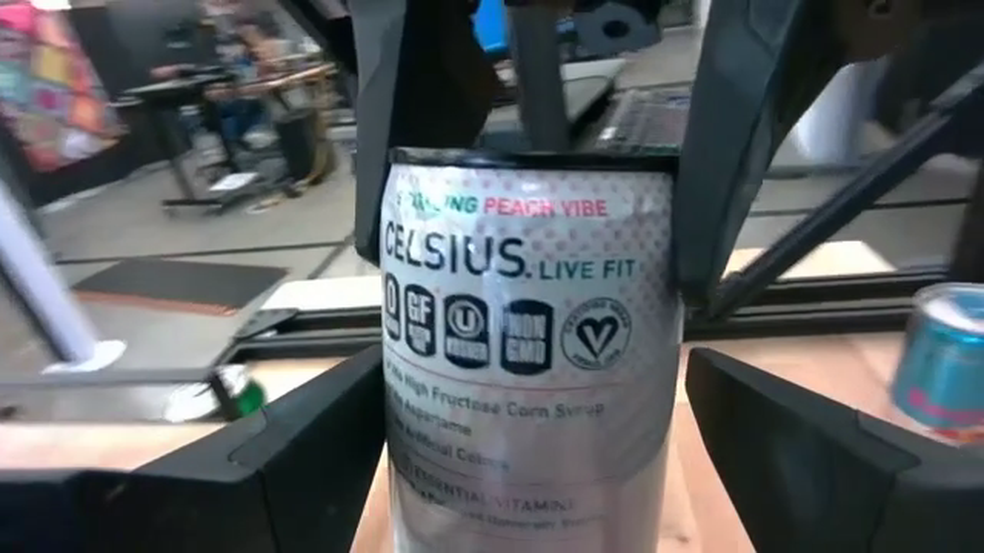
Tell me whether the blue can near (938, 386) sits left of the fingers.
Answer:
No.
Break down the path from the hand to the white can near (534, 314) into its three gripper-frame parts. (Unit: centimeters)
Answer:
Left: 0.5 centimetres, up: 2.7 centimetres, back: 3.3 centimetres.
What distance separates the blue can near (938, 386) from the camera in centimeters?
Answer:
Approximately 27.3 centimetres.
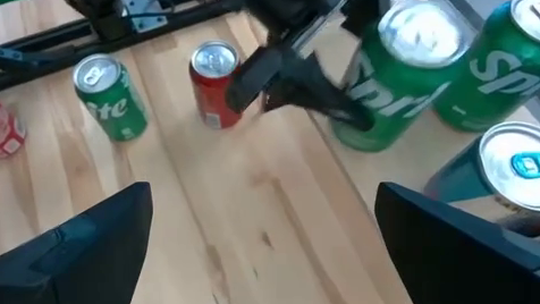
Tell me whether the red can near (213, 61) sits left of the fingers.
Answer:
Yes.
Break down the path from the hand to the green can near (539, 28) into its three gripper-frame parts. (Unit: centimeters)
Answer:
Right: 19.3 centimetres, up: 3.9 centimetres, forward: 16.4 centimetres.
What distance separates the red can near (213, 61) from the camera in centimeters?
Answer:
Approximately 42.7 centimetres.
